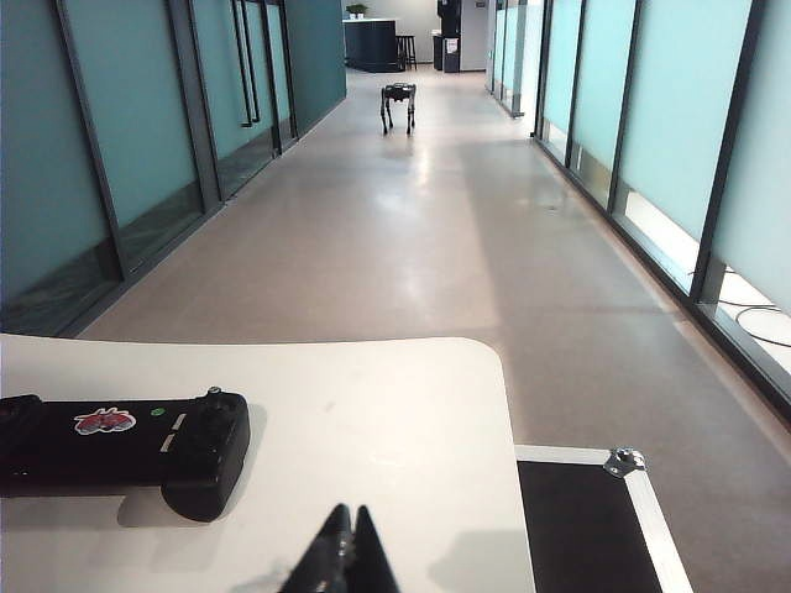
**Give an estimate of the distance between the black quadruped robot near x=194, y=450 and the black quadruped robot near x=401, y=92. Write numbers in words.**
Five hundred sixty-four centimetres

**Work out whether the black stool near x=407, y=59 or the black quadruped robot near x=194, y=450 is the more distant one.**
The black stool

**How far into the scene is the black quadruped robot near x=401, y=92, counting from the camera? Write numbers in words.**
Five hundred sixty-two centimetres

